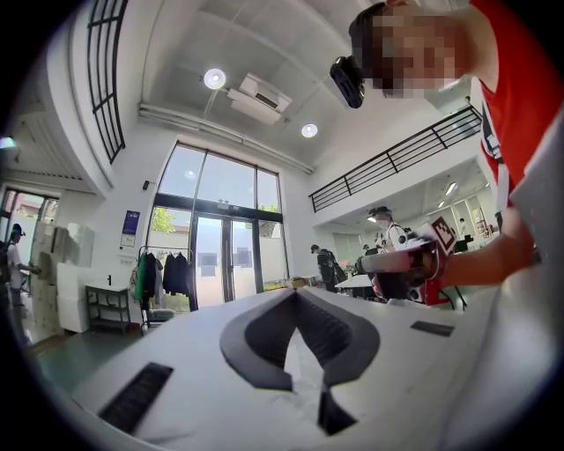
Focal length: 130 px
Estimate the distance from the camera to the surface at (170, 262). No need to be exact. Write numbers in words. one hundred seventy-five centimetres
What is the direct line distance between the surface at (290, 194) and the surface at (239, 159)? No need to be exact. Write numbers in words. one hundred eighty-eight centimetres
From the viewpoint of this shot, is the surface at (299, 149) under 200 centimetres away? no
